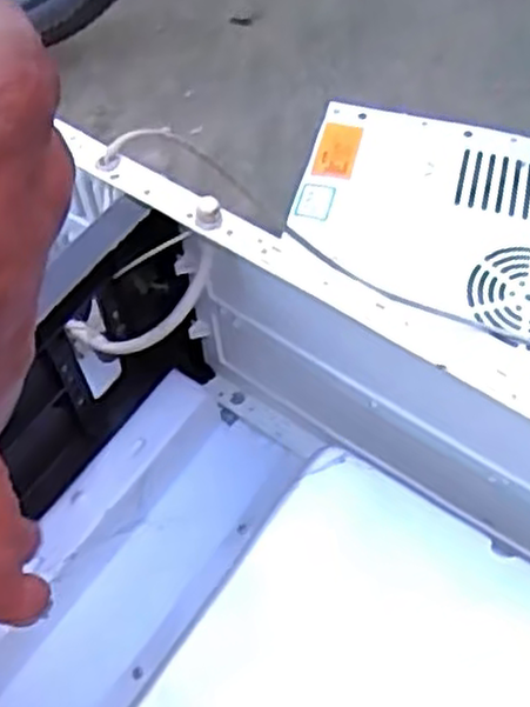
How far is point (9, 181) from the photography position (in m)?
0.163

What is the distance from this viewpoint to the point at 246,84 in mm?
979

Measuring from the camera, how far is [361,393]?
56.6cm

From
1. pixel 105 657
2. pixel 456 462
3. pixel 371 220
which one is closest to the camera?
pixel 456 462

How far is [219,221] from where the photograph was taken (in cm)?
51.1

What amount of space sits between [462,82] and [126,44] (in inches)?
16.88

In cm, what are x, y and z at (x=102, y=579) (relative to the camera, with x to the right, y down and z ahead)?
(-11.1, 15.4, 63.2)

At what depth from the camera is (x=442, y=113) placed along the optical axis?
36.04 inches

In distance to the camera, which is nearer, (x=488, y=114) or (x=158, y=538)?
(x=158, y=538)

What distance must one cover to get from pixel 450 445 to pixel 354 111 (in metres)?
0.504

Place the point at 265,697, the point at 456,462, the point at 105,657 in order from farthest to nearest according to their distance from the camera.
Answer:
the point at 105,657 → the point at 456,462 → the point at 265,697

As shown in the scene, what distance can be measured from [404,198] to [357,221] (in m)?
0.055

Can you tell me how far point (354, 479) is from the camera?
1.783 feet

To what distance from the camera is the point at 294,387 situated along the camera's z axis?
2.119 feet

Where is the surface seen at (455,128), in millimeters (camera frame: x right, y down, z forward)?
(205, -241, 898)

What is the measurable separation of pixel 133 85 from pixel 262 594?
0.694m

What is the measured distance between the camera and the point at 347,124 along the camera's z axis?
92.1cm

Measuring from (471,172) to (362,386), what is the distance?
416 mm

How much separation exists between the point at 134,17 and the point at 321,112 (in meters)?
0.331

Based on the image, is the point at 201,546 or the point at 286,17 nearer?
the point at 201,546

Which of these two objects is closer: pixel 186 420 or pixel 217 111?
pixel 186 420

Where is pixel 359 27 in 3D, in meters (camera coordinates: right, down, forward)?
(0.112, -0.391, 0.995)

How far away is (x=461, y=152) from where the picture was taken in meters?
0.884
